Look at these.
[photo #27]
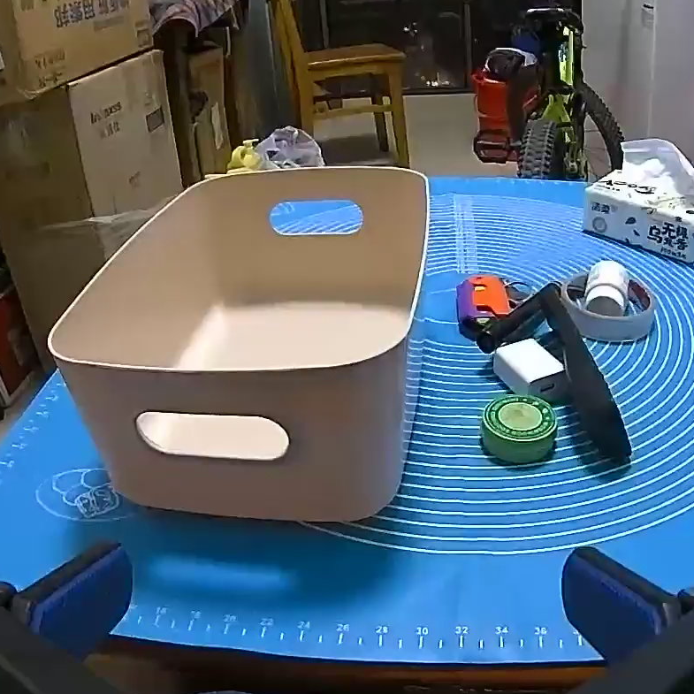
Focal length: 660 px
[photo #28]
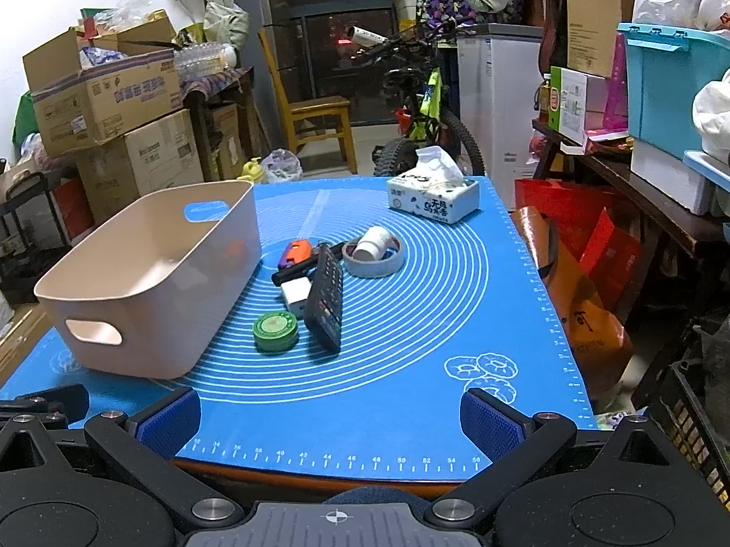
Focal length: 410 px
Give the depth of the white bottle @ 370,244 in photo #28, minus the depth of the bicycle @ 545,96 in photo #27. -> -62.1 centimetres.
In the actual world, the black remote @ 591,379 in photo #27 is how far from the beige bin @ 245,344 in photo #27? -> Roughly 27.5 centimetres.
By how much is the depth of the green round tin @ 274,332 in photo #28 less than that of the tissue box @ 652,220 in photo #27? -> 18.4 centimetres.
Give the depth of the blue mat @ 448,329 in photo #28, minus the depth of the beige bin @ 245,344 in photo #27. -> -11.3 centimetres.
